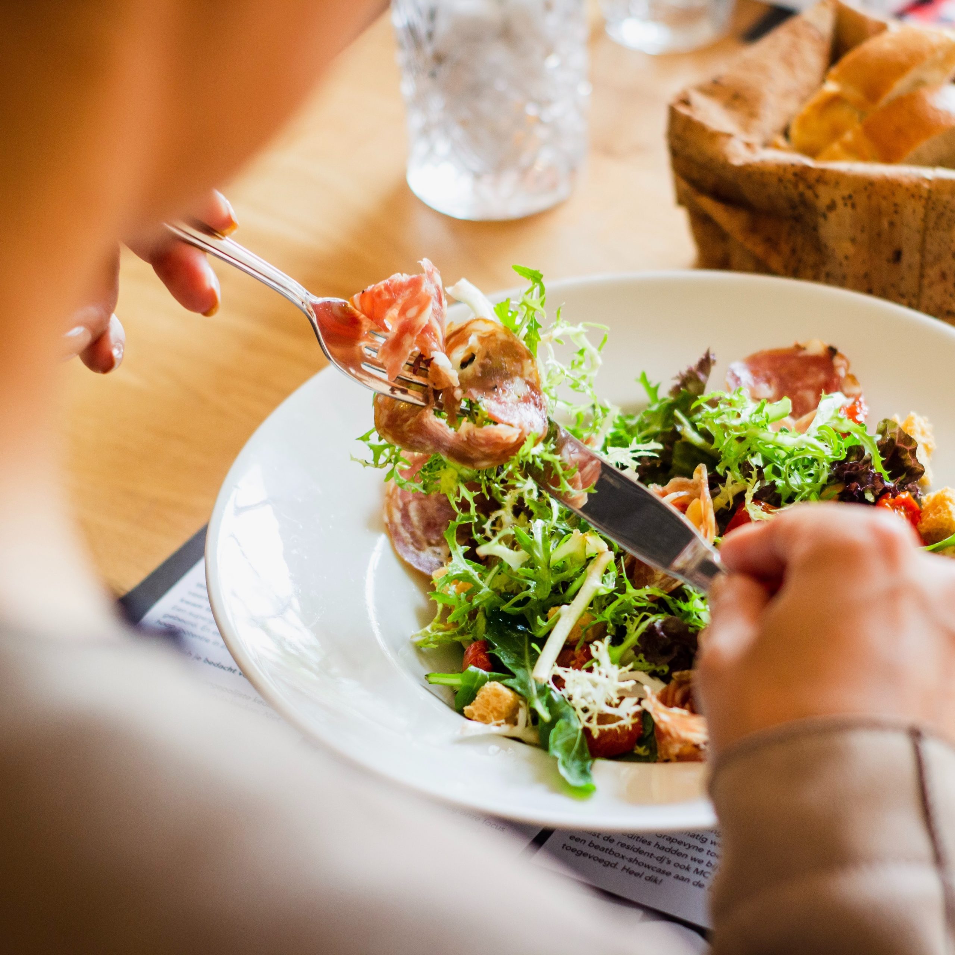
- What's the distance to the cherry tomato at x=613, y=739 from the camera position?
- 450 mm or so.
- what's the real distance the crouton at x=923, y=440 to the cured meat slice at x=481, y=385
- ~177 mm
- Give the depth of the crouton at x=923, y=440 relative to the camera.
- It's about 521 mm away.
